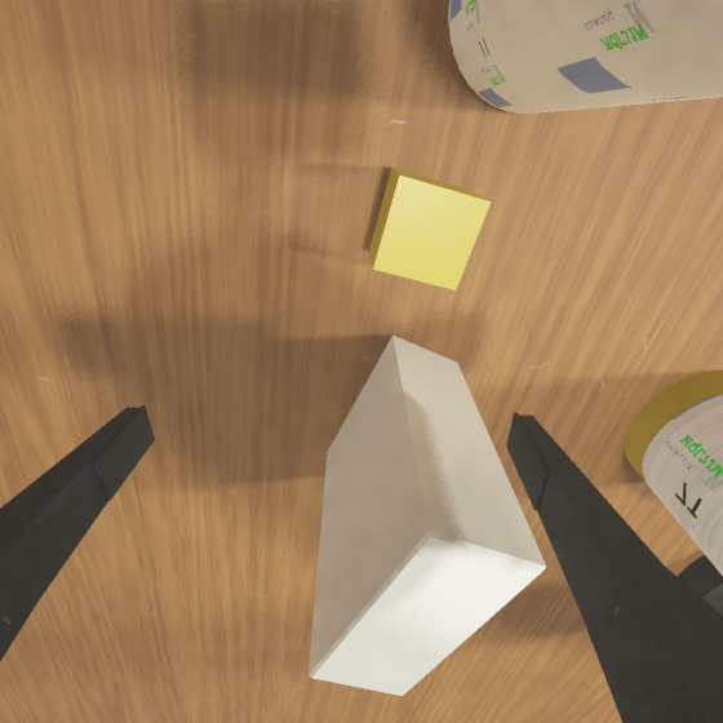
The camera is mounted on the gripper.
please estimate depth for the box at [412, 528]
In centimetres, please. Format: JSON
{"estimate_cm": 9.4}
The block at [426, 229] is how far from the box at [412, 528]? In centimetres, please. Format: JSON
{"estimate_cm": 8.4}
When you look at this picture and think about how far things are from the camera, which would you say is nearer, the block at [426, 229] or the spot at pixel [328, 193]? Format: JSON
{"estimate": "block at [426, 229]"}
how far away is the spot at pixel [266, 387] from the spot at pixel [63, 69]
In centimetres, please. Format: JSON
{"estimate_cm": 12.7}
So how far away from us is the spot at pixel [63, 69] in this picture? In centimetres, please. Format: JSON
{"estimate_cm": 12.3}
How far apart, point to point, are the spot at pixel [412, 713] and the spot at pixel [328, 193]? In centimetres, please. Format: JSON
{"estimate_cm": 43.2}
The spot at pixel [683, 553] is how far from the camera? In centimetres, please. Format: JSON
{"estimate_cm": 24.8}
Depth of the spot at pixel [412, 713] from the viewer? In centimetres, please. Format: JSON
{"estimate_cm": 35.7}
